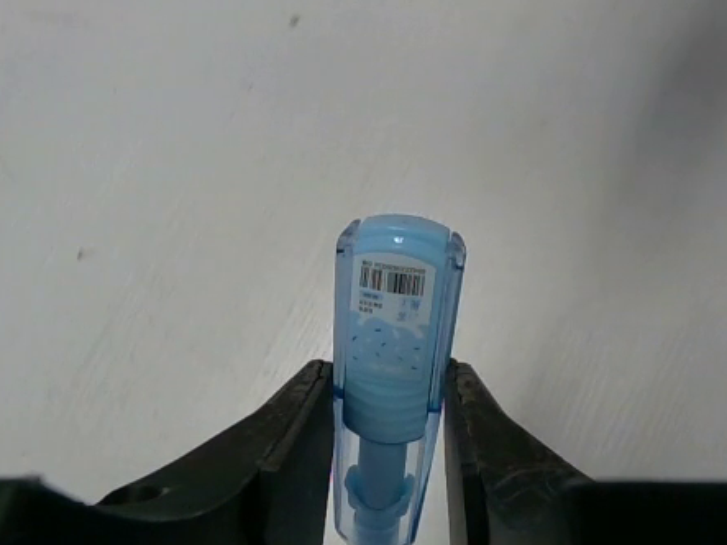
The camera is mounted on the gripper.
lens-to-surface at (706, 376) distance:
13.6 in
lens-to-surface at (419, 168) distance:
15.9 in
lens-to-surface at (516, 104) distance:
16.0 in
lens-to-surface at (716, 166) distance:
14.9 in
lens-to-surface at (179, 276) distance:
16.1 in
lens-to-surface at (376, 146) distance:
16.3 in
